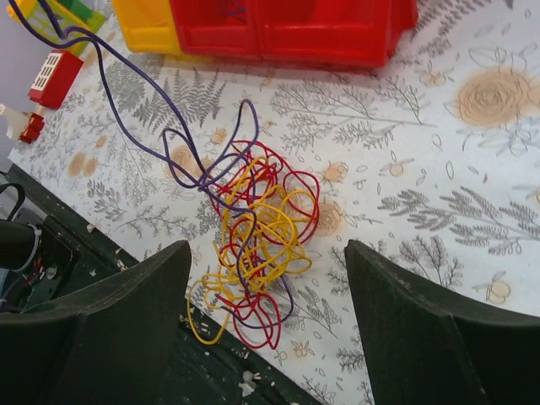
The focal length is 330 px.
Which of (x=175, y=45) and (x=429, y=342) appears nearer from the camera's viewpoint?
(x=429, y=342)

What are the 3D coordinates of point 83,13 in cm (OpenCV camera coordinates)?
(-33.7, -34.6, 58.9)

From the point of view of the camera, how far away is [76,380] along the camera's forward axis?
6.4 centimetres

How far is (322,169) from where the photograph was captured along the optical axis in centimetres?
27.1

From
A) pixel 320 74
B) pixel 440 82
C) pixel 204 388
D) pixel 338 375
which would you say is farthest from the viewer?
pixel 320 74

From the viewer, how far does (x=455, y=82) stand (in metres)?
0.238

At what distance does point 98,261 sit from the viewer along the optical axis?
392 mm

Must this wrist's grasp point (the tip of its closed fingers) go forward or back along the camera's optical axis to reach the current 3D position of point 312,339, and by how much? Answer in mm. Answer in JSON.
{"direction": "forward", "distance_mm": 84}

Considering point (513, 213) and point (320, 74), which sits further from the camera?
point (320, 74)

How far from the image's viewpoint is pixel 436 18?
261mm

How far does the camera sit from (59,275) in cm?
40.9

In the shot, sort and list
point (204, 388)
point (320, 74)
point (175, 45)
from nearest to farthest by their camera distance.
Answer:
point (204, 388)
point (320, 74)
point (175, 45)

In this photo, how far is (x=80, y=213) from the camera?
0.433m

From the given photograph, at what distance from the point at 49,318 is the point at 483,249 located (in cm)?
21.8

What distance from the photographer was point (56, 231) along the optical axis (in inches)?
18.00

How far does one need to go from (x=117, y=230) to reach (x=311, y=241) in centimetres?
24.3

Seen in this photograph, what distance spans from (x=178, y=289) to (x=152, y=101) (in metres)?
0.362

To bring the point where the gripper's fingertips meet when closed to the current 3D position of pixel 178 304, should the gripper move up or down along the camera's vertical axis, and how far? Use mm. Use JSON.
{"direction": "down", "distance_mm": 19}

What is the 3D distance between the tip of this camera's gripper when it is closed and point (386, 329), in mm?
65

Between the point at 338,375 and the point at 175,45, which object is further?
the point at 175,45

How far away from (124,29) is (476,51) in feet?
1.330

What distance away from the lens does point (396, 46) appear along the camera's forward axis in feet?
0.885

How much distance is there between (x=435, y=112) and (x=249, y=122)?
0.168 meters

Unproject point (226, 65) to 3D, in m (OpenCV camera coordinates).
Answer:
(-0.050, -0.160, 0.376)

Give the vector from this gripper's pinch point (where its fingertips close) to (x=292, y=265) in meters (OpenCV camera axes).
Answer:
(0.018, 0.027, 0.109)

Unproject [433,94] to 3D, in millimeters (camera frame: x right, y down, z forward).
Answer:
(121, -83, 244)

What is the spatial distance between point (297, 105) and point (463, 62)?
134mm
